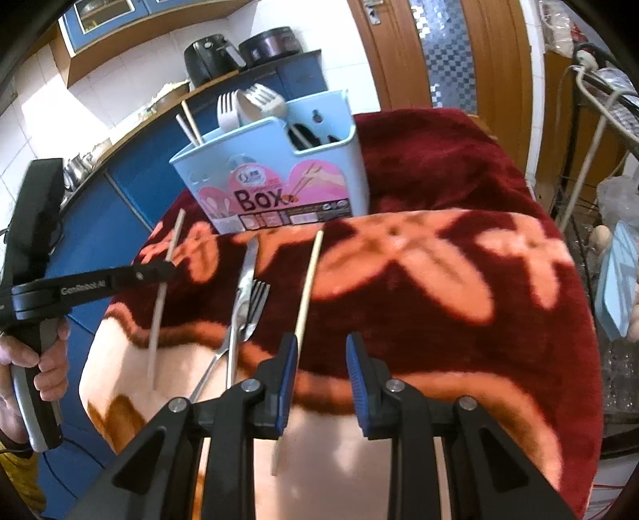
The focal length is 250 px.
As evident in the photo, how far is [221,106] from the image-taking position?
0.20 meters

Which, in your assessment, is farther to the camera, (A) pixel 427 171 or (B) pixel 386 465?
(A) pixel 427 171

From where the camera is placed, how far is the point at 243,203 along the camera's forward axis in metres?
0.23

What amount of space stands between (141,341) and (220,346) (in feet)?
0.41

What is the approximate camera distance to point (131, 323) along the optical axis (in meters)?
0.24

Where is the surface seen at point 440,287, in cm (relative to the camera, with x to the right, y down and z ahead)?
(8.0, 0.7, 14.9)

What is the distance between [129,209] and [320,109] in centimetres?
65.6

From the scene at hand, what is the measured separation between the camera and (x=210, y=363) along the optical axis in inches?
6.51

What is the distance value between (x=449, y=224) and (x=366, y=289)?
9.0 cm

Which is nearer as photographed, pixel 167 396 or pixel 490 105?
pixel 167 396

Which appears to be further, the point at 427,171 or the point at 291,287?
the point at 427,171

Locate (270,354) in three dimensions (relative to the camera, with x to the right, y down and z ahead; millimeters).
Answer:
(-34, 53, 160)

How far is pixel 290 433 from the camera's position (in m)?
0.12

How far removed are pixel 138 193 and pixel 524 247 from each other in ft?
2.75

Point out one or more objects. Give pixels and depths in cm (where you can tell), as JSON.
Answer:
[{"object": "wooden door", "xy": [399, 52]}, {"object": "box", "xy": [276, 176], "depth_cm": 20.0}, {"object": "metal knife", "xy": [245, 280], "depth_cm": 20.1}, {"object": "wire rack", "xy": [570, 133]}]

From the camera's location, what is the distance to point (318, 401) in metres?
0.13

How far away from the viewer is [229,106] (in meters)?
0.20

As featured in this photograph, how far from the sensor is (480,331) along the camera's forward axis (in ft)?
0.40
